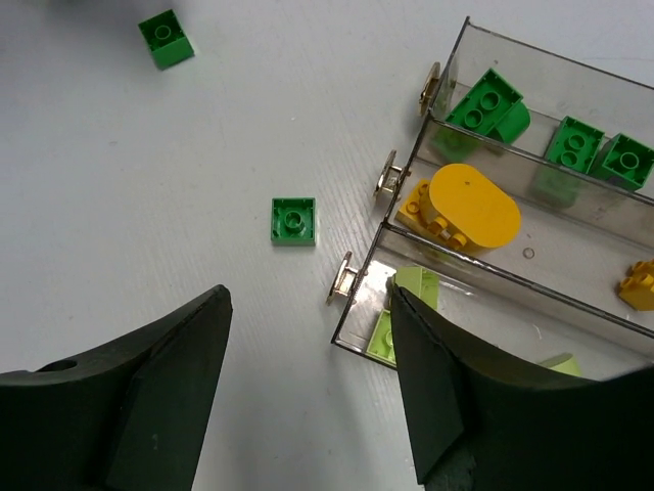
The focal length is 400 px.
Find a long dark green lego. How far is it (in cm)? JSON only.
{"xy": [169, 45], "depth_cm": 32.5}
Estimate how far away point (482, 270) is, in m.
0.250
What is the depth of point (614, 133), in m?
0.314
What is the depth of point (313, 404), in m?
0.287
